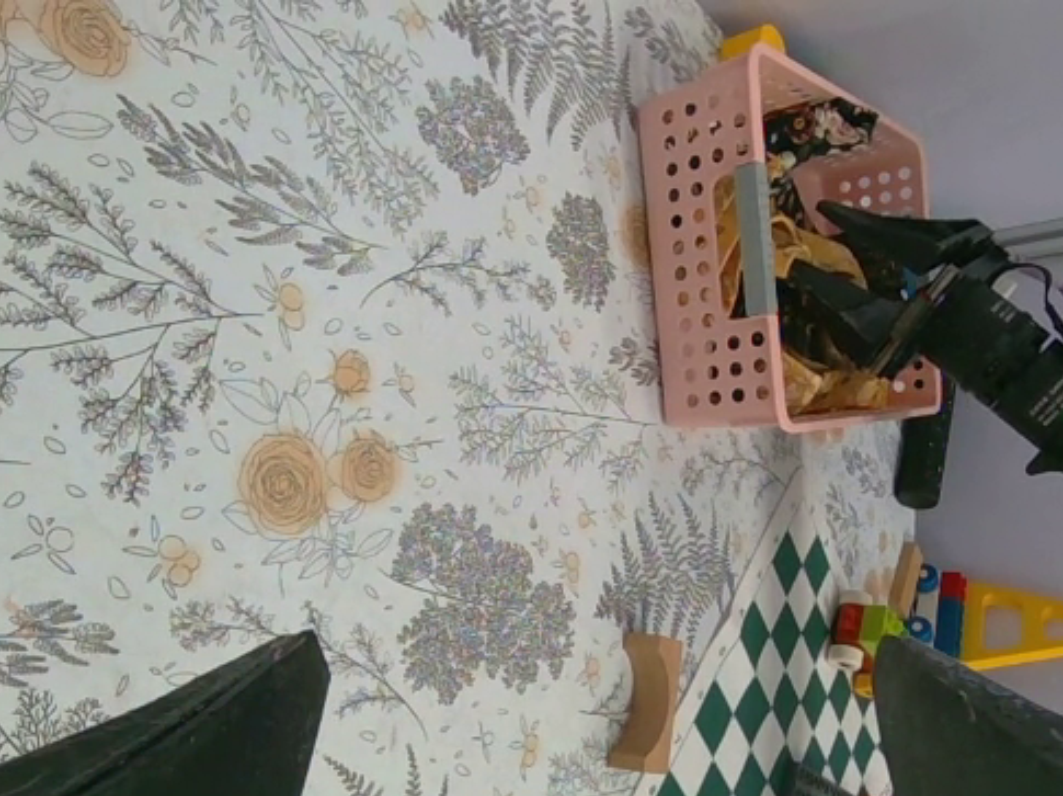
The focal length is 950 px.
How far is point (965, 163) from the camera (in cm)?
81.6
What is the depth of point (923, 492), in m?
0.89
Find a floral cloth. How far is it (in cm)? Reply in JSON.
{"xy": [172, 283], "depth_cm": 32.3}
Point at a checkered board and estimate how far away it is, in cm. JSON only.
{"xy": [772, 713], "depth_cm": 68.2}
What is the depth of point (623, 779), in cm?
53.5
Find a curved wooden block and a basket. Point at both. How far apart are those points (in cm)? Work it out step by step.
Curved wooden block: pixel (656, 652), depth: about 53.3 cm
Basket: pixel (700, 121), depth: about 52.7 cm
Gap in the image plane: about 29.9 cm
Depth gap = 53.3 - 52.7 = 0.6 cm
Total distance = sqrt(gap in the image plane^2 + depth gap^2) = sqrt(29.9^2 + 0.6^2) = 29.9 cm
